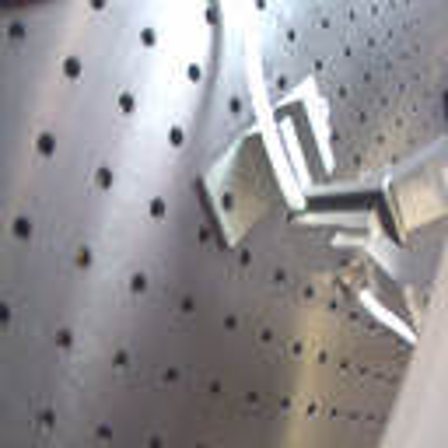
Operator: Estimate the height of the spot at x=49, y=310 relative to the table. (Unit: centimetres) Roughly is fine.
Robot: 0 centimetres
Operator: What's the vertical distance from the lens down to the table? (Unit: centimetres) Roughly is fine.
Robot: 15 centimetres
